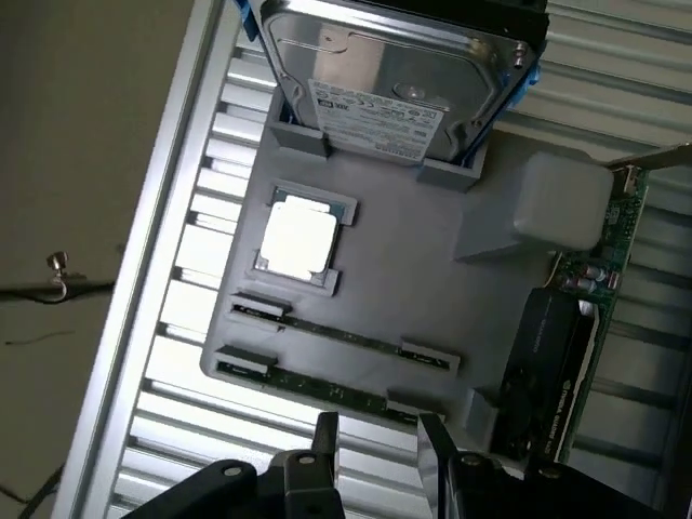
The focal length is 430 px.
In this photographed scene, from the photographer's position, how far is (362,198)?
282 mm

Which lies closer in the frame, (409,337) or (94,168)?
(409,337)

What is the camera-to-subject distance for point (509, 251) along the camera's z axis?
7.51 inches

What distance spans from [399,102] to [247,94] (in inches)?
5.93

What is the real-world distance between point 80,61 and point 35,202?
0.427m

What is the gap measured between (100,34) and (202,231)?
4.174 feet

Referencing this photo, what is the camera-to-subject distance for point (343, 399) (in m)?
0.260

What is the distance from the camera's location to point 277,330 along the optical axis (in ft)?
0.843

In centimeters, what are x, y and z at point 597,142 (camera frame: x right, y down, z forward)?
(16.9, -8.2, 28.2)

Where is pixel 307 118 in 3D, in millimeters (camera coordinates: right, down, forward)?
(-21, -82, 239)

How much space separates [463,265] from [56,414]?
1261mm

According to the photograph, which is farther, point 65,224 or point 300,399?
point 65,224

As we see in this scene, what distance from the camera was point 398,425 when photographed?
0.839 feet

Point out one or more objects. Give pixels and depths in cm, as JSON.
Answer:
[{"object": "grey holder", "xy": [433, 248], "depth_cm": 27.9}, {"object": "ram", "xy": [323, 386], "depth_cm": 26.9}, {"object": "graphics card", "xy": [562, 368], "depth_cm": 20.2}, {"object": "hard drive", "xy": [380, 96], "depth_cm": 18.7}]

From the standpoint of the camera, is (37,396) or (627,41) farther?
(37,396)

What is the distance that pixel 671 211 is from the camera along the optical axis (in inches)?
10.90

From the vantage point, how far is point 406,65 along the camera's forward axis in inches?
6.20

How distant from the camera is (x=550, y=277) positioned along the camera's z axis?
239 mm
